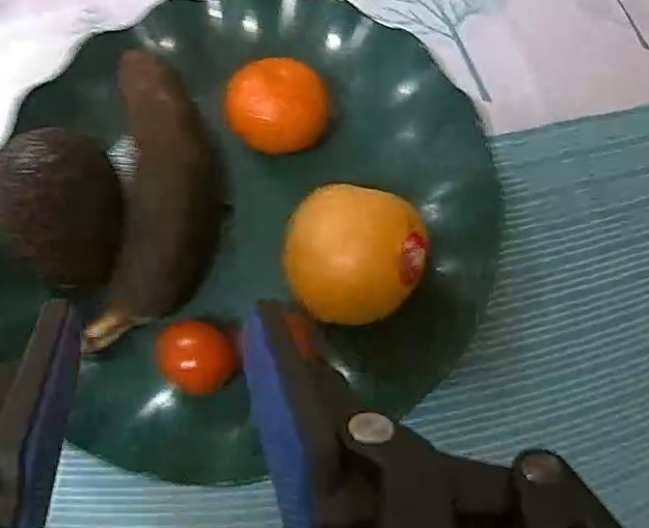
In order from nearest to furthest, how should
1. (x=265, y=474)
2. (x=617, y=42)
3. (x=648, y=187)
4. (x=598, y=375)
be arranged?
(x=265, y=474)
(x=598, y=375)
(x=648, y=187)
(x=617, y=42)

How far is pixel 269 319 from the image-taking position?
11.6cm

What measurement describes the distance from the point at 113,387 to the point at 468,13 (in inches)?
10.53

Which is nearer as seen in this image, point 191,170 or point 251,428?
point 251,428

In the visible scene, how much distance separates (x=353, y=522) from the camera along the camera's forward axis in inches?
2.97

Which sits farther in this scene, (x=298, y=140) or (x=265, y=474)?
(x=298, y=140)

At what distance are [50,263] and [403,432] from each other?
0.18m

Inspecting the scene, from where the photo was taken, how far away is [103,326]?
232 mm

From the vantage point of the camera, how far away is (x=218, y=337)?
22.3 centimetres

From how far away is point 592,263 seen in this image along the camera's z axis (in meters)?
0.26

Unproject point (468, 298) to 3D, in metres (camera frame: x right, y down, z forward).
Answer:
(0.056, 0.015, 0.226)

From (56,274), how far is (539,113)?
242mm

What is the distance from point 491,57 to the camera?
297mm

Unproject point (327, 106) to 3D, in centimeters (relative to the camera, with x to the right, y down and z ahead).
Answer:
(0.2, -6.8, 25.3)

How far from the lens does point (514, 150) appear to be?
0.907 ft

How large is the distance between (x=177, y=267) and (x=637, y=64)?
27.4cm

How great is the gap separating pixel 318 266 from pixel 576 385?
0.13 m

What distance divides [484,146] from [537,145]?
1.84 inches

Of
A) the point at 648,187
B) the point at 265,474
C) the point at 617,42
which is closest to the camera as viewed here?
the point at 265,474

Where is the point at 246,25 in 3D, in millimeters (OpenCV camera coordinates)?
(-37, -123, 286)

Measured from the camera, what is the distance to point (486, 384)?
9.39 inches

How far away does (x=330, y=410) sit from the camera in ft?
0.30

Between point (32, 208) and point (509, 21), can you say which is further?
point (509, 21)
